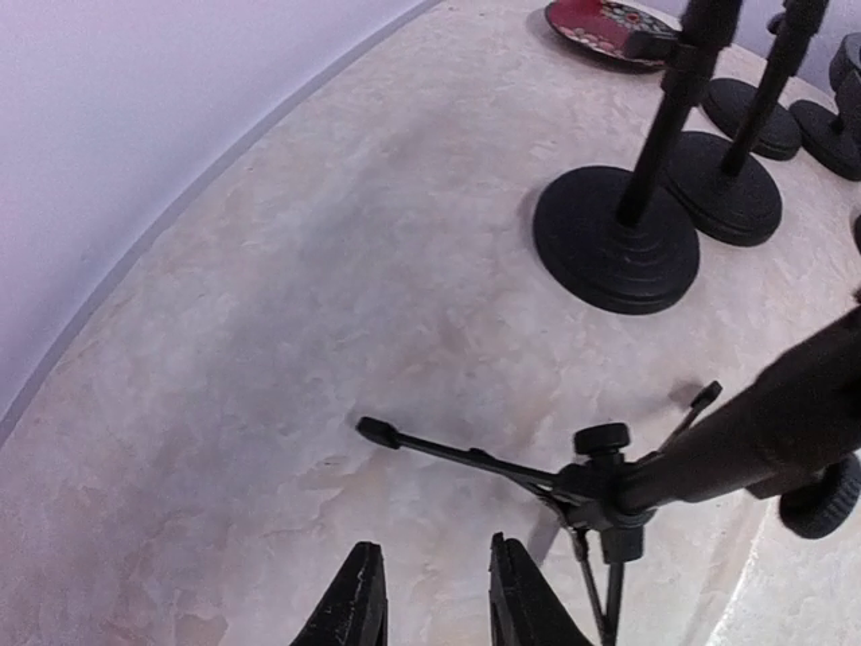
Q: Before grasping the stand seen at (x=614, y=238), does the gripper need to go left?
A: no
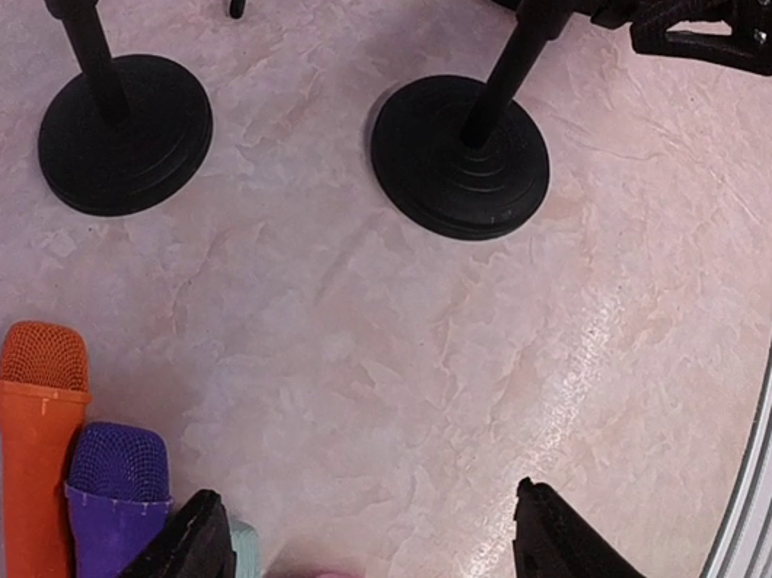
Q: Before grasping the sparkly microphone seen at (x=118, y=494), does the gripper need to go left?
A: yes
